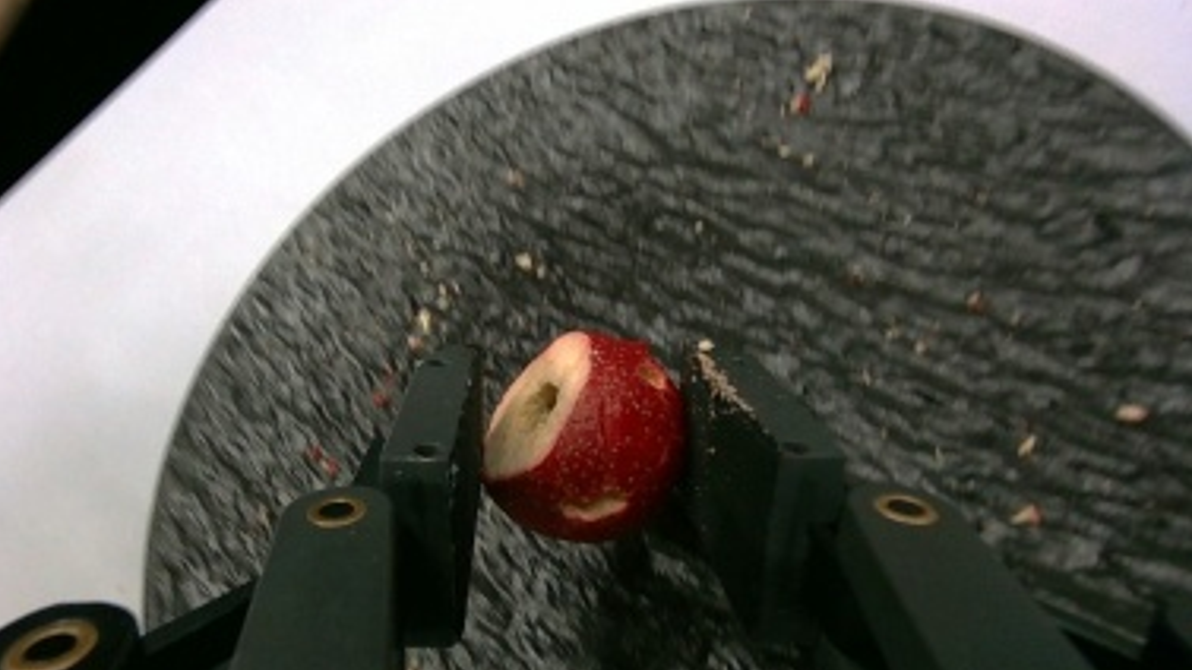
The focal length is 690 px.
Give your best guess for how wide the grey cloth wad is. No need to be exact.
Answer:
There isn't a grey cloth wad in this view.
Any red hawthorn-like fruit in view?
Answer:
yes
